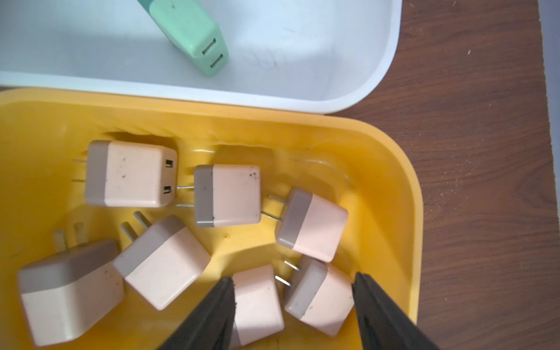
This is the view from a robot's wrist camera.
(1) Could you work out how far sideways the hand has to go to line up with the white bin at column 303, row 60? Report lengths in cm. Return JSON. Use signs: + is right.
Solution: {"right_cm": 1.1}
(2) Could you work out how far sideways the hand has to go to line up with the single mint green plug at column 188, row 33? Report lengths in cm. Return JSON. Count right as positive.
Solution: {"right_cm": -6.6}
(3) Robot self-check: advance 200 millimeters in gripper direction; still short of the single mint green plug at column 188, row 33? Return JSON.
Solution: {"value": false}
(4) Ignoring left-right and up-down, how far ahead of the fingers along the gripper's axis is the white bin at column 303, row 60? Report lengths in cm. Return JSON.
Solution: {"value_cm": 13.5}
